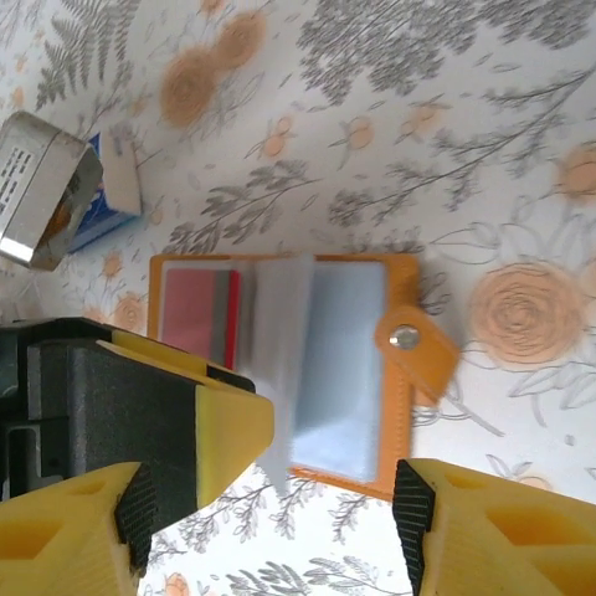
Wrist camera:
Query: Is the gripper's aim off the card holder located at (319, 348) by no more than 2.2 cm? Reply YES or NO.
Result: NO
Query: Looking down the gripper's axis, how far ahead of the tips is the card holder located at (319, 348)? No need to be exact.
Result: 5 in
